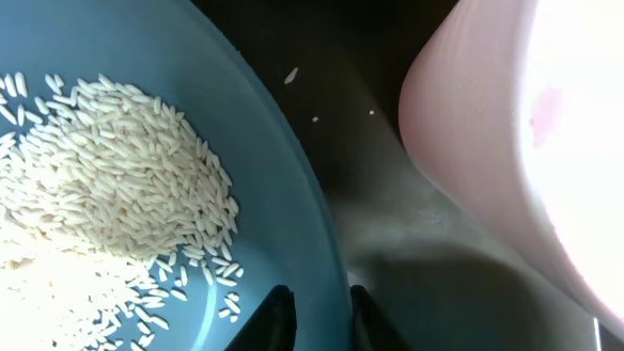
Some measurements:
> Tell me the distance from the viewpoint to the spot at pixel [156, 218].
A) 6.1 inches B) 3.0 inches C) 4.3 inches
C)
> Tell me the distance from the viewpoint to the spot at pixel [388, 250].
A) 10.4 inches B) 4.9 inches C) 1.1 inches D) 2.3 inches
B)
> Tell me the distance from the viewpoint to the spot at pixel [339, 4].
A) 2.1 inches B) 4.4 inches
B)
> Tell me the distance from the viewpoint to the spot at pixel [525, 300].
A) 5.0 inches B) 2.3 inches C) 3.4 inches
A)
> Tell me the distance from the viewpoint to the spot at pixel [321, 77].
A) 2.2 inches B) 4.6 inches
B)
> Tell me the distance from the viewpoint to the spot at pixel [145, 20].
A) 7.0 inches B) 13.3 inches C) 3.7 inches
C)
